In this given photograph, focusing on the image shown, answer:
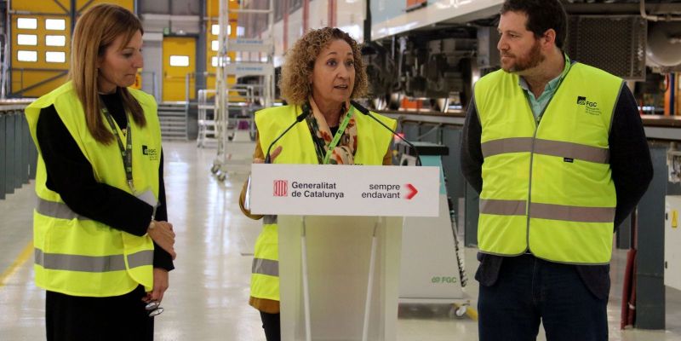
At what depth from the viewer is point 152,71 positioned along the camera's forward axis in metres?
35.6

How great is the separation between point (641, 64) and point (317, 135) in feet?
16.7

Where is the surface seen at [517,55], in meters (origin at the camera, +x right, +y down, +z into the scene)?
(0.50, -0.32, 2.78)

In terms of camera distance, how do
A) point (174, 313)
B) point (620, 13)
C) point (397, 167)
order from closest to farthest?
point (397, 167) < point (174, 313) < point (620, 13)

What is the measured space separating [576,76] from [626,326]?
10.4ft

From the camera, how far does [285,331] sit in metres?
2.60

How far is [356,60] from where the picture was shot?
9.69ft

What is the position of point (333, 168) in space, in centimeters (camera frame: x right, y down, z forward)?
(-2, -1, 244)

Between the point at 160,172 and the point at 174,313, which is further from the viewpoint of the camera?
the point at 174,313

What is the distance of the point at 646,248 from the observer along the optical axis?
18.1 feet

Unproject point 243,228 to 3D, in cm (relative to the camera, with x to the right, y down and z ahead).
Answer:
(-95, 57, 973)

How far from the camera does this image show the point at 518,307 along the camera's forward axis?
2.76 meters

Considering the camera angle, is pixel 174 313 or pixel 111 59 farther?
pixel 174 313

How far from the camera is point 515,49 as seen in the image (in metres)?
2.78

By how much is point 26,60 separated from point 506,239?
1268 inches

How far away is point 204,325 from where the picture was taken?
565 cm

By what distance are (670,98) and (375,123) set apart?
10118mm

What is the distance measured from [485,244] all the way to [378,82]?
12.9 metres

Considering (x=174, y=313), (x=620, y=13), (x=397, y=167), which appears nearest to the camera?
(x=397, y=167)

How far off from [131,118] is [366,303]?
804mm

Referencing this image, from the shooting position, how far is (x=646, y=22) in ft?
24.2

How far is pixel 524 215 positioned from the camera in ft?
9.10
